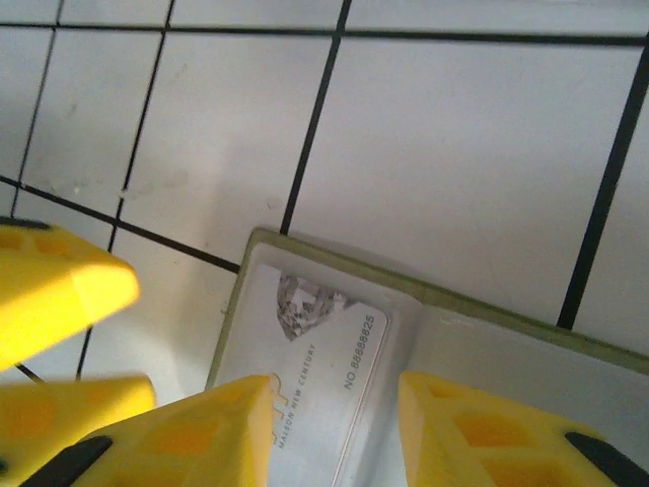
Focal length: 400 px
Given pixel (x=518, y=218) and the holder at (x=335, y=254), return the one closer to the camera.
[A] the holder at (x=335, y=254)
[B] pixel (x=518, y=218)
[B]
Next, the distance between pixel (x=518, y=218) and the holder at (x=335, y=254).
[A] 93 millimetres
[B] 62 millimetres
[B]
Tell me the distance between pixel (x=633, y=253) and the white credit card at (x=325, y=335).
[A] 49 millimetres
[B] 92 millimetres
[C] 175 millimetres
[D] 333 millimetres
[B]
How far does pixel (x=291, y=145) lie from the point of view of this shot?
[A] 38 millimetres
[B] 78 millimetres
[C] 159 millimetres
[C]
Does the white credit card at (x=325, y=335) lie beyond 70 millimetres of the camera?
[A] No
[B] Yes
[B]
